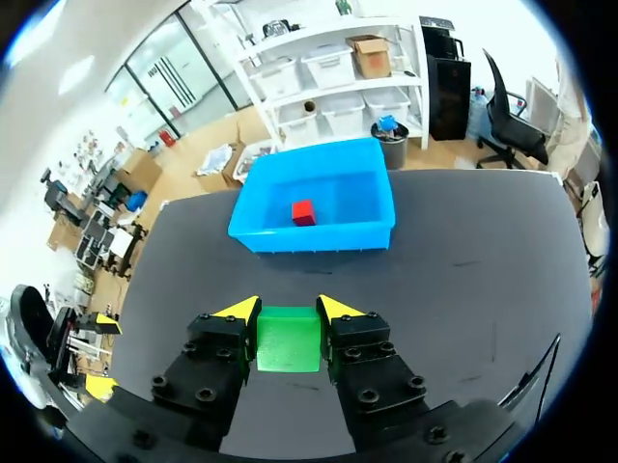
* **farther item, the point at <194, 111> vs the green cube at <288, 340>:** the point at <194, 111>
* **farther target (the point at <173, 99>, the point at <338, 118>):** the point at <173, 99>
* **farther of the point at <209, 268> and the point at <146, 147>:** the point at <146, 147>
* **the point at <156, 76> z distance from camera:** 2.2 metres
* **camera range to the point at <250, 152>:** 1.7 metres
